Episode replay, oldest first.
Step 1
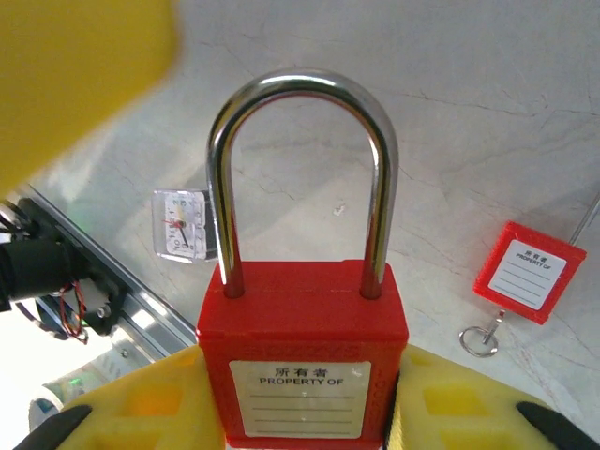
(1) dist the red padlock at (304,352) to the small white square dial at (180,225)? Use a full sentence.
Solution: The segment joining the red padlock at (304,352) and the small white square dial at (180,225) has a length of 254 millimetres.
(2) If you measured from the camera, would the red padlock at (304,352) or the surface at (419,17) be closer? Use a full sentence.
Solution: From the camera's viewpoint, the closer of the red padlock at (304,352) and the surface at (419,17) is the red padlock at (304,352).
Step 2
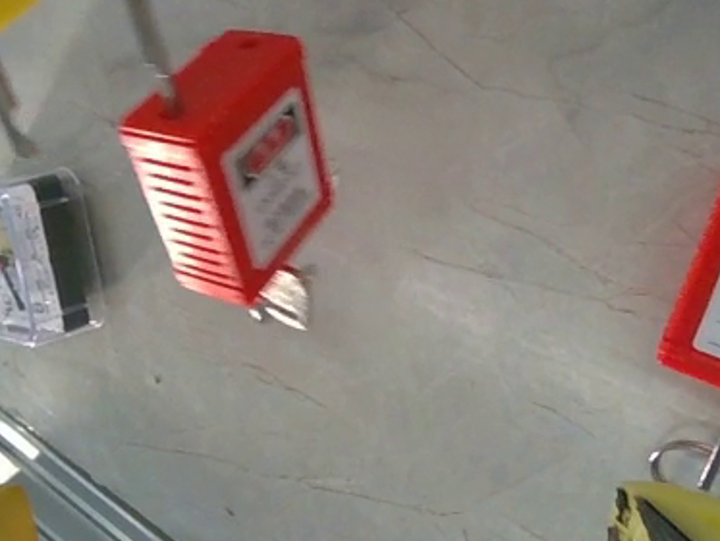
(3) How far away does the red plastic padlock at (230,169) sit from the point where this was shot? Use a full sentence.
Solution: The depth of the red plastic padlock at (230,169) is 142 millimetres.
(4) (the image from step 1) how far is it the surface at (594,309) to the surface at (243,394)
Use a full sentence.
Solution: The distance separating the surface at (594,309) and the surface at (243,394) is roughly 216 millimetres.
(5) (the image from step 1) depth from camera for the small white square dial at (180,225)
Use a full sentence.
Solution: The camera depth at the small white square dial at (180,225) is 302 millimetres.
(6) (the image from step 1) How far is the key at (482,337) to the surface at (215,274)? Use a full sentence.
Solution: The distance separating the key at (482,337) and the surface at (215,274) is roughly 206 millimetres.
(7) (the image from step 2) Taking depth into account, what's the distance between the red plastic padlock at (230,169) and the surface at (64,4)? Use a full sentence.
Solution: The actual distance between the red plastic padlock at (230,169) and the surface at (64,4) is close to 158 millimetres.
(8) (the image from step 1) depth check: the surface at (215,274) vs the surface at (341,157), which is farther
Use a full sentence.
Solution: Of the surface at (215,274) and the surface at (341,157), the camera is farther from the surface at (341,157).
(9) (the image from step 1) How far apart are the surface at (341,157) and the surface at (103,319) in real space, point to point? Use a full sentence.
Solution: The 3D distance between the surface at (341,157) and the surface at (103,319) comes to 305 millimetres.
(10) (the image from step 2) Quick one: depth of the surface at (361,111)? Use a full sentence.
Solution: The range from the camera to the surface at (361,111) is 213 millimetres.
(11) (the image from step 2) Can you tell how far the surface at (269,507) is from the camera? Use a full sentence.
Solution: The surface at (269,507) has a depth from the camera of 269 millimetres.
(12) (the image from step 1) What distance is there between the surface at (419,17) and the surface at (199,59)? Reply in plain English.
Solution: Straight-line distance, the surface at (419,17) to the surface at (199,59): 178 millimetres.
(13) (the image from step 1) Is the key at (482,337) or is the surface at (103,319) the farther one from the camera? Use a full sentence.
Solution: From the camera's viewpoint, the farther of the key at (482,337) and the surface at (103,319) is the surface at (103,319).
